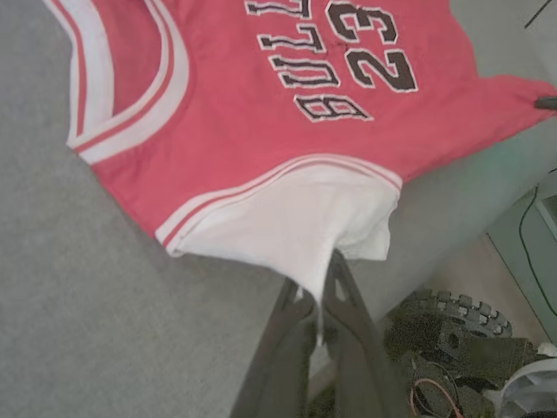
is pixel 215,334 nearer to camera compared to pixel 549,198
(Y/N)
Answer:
Y
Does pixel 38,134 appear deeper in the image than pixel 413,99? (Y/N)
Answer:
N
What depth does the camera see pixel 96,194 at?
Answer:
Roughly 195 mm
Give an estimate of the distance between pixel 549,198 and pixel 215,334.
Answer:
Roughly 1015 mm
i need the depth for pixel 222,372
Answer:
Roughly 202 mm
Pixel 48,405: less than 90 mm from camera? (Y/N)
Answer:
N
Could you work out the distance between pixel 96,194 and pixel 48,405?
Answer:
Roughly 107 mm
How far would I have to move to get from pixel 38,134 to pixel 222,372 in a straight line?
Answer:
Roughly 167 mm
